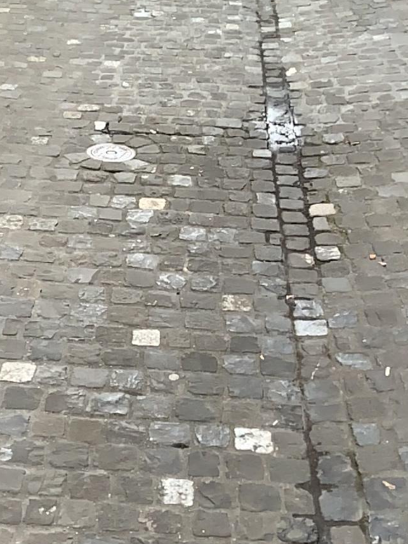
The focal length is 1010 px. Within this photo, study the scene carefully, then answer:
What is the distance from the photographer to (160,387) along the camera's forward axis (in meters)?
2.59

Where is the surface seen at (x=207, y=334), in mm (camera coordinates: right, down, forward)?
(10, 174, 2811)

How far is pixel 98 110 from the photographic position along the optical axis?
422 centimetres

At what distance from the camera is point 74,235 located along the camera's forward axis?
3.26 m

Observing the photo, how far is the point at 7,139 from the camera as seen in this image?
12.8ft

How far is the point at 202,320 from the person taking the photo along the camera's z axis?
2871mm

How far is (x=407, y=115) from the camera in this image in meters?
4.23

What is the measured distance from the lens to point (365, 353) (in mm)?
2736

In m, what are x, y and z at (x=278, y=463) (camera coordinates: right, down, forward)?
(0.17, 0.44, 2.36)

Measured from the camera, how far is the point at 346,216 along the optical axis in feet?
11.3

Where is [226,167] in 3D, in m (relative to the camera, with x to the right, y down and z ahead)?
(0.09, -0.39, 3.79)

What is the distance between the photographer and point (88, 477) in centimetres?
228
